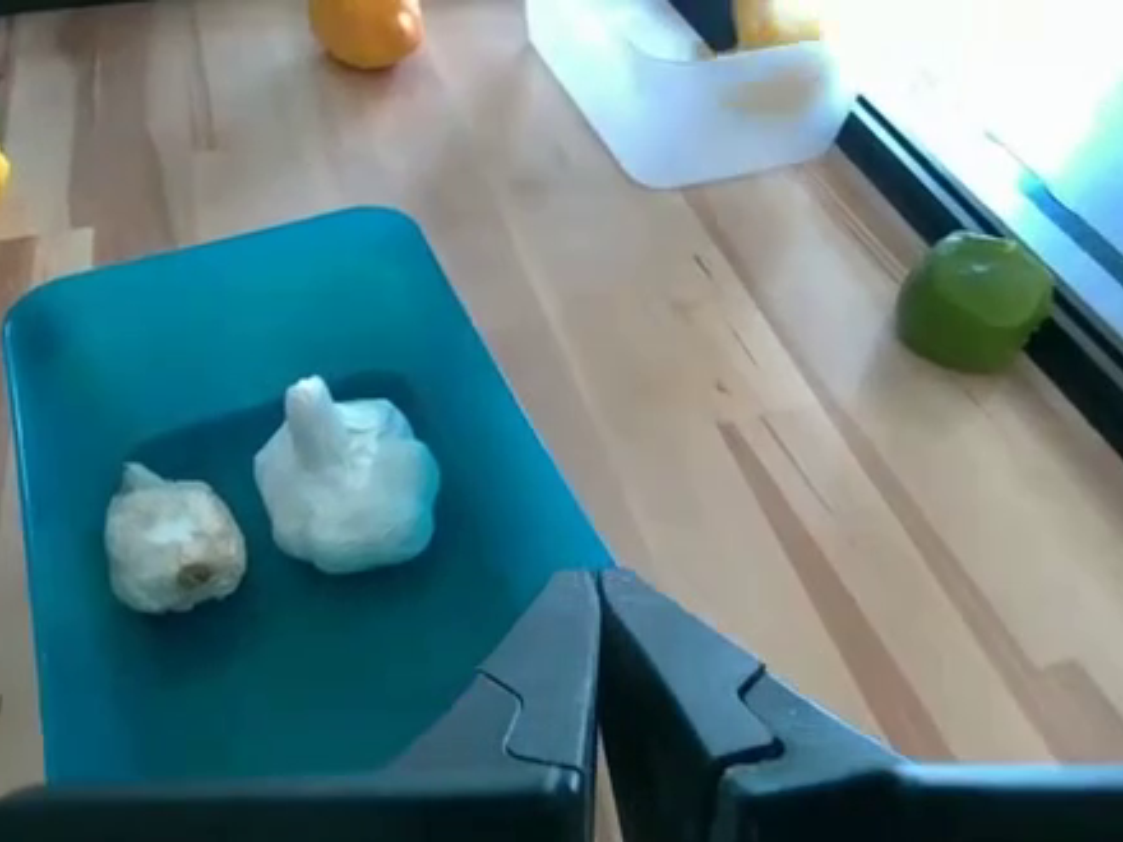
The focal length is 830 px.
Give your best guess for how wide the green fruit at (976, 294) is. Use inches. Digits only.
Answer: 1.8
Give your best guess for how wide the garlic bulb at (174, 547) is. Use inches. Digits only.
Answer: 1.5
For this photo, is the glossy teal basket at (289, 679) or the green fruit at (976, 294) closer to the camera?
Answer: glossy teal basket
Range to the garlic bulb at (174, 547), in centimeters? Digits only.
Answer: 22.6
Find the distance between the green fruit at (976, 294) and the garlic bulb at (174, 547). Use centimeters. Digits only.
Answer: 28.8
